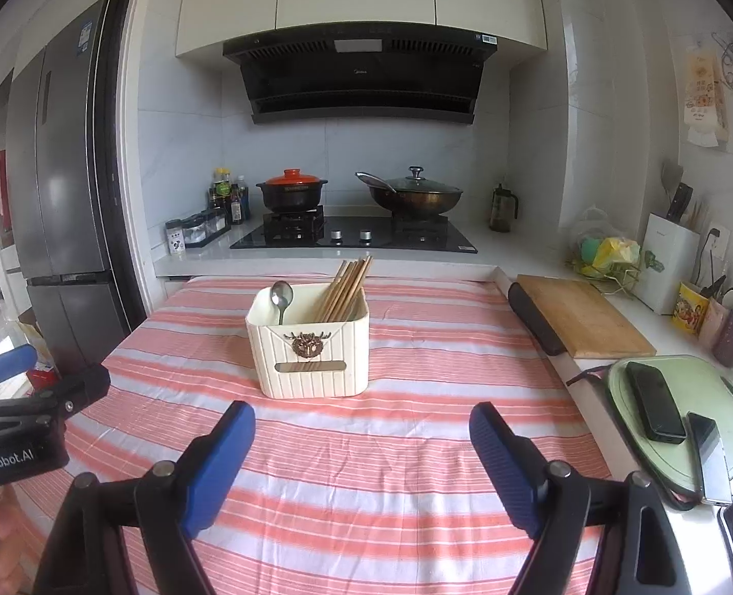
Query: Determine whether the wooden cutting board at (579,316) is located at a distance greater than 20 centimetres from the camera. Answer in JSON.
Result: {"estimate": true}
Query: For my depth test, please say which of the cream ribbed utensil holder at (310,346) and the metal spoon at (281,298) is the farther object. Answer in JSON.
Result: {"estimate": "metal spoon"}
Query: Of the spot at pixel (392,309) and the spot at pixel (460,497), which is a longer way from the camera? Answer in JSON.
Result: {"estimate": "spot at pixel (392,309)"}
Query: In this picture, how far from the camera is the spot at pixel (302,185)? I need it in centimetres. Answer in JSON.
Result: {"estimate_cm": 98.2}
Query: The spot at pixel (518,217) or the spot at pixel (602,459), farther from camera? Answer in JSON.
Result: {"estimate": "spot at pixel (518,217)"}
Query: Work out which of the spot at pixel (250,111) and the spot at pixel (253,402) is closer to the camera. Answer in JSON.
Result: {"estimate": "spot at pixel (253,402)"}
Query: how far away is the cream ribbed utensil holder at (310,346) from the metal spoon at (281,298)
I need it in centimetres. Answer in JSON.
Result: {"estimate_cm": 12.4}
